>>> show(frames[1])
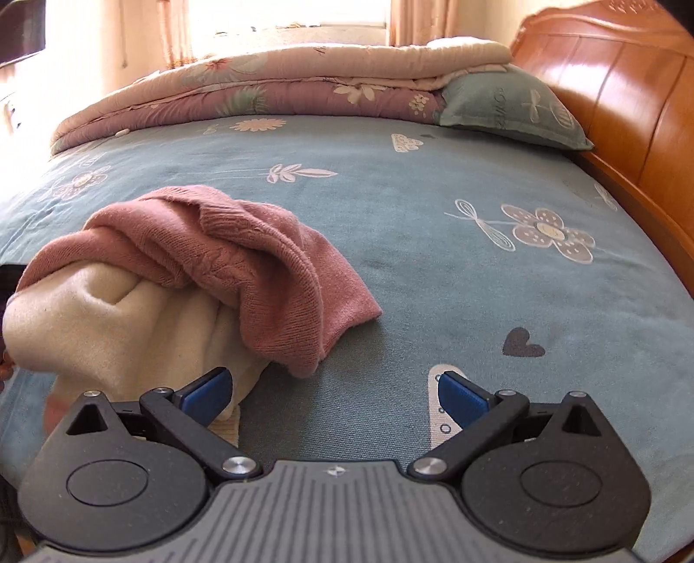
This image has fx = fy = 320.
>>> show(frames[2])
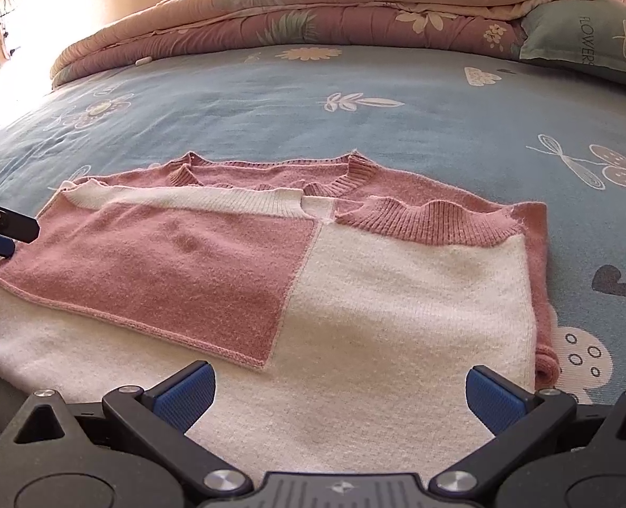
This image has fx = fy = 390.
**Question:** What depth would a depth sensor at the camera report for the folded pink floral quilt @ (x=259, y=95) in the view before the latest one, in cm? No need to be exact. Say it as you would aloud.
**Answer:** eighty centimetres

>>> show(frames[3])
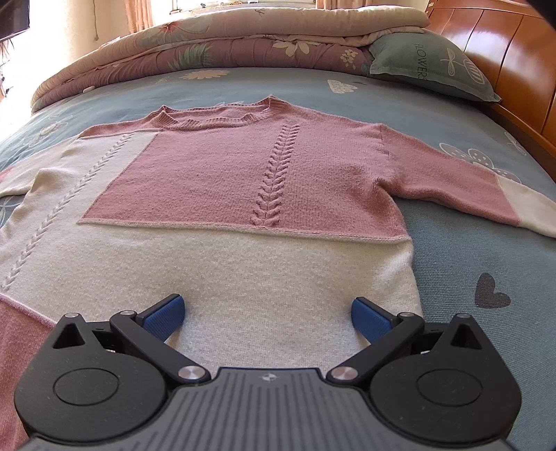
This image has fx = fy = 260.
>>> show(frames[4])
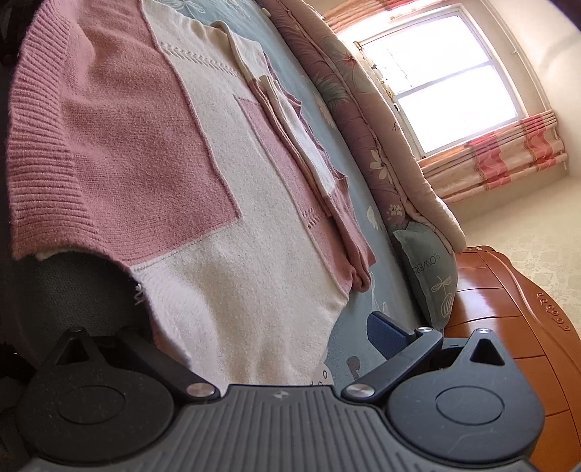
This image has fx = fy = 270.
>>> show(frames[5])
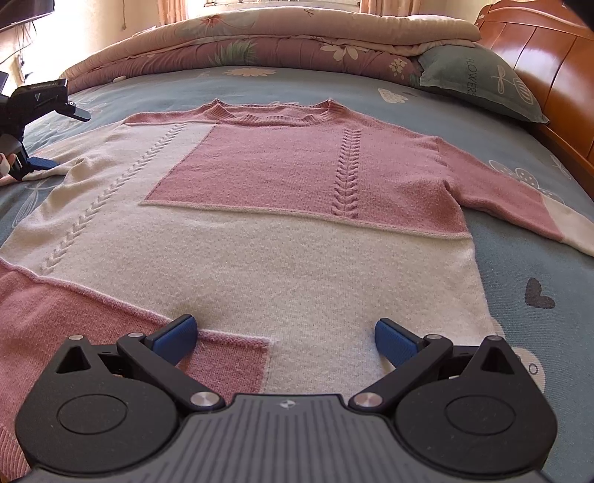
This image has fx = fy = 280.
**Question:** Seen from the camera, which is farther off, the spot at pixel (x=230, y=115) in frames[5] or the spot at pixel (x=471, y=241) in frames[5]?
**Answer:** the spot at pixel (x=230, y=115) in frames[5]

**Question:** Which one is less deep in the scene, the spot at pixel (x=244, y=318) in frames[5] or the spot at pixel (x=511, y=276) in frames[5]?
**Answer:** the spot at pixel (x=244, y=318) in frames[5]

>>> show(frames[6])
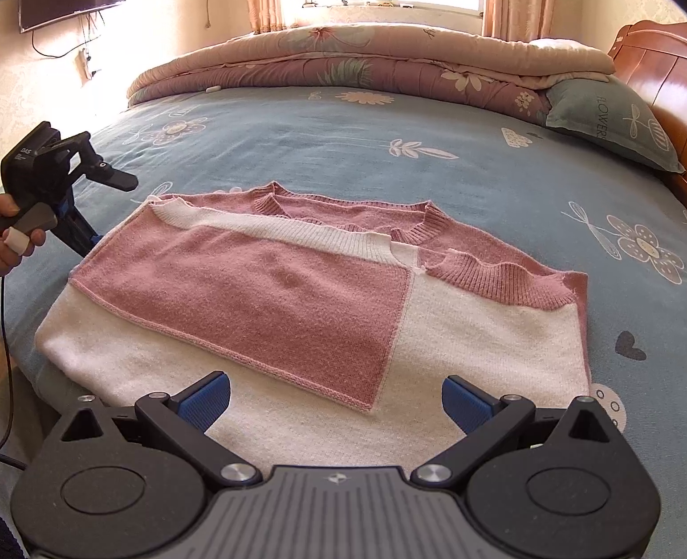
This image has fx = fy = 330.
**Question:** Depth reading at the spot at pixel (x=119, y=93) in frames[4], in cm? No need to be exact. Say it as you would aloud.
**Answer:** fourteen centimetres

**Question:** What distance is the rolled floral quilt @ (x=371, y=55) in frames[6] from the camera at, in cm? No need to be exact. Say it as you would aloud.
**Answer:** eighty-three centimetres

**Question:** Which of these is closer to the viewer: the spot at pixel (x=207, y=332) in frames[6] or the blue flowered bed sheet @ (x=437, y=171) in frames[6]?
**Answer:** the spot at pixel (x=207, y=332) in frames[6]

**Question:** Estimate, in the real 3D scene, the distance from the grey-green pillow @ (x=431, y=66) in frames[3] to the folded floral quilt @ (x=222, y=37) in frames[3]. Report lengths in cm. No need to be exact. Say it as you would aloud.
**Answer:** sixty-six centimetres

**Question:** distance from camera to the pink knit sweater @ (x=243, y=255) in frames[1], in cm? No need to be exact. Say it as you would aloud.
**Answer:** seventeen centimetres

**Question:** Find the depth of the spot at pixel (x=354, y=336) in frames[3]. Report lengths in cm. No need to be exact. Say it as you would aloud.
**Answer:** thirteen centimetres

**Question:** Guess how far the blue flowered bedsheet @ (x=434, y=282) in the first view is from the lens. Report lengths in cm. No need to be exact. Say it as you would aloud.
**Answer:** thirty centimetres

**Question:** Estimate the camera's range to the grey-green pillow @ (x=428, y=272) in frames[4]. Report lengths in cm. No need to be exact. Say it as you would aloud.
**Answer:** eighty-four centimetres

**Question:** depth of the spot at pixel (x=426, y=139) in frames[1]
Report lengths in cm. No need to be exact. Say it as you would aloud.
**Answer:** sixty-five centimetres

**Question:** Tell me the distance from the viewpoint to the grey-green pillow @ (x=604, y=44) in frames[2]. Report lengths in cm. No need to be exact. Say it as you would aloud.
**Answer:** fifty-seven centimetres

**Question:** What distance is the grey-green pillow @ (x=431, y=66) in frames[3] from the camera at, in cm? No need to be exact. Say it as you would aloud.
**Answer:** fifty centimetres

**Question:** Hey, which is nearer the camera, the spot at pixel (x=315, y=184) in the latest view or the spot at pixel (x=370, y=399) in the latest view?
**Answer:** the spot at pixel (x=370, y=399) in the latest view

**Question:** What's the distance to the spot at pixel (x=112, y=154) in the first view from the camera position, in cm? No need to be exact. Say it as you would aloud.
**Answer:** sixty-seven centimetres

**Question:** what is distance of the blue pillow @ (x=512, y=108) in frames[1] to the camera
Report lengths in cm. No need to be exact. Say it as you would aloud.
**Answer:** sixty-two centimetres

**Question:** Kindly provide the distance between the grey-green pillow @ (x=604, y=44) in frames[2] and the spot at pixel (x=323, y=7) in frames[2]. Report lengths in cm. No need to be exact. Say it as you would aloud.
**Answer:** sixty-nine centimetres

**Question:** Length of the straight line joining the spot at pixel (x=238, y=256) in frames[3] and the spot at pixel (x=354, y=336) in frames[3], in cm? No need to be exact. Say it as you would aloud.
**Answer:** nine centimetres

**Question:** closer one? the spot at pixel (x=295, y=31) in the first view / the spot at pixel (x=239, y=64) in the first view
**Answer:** the spot at pixel (x=239, y=64) in the first view

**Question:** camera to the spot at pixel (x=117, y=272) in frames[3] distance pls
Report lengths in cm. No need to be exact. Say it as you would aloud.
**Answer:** sixteen centimetres

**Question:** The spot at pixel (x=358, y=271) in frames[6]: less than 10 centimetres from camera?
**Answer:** no

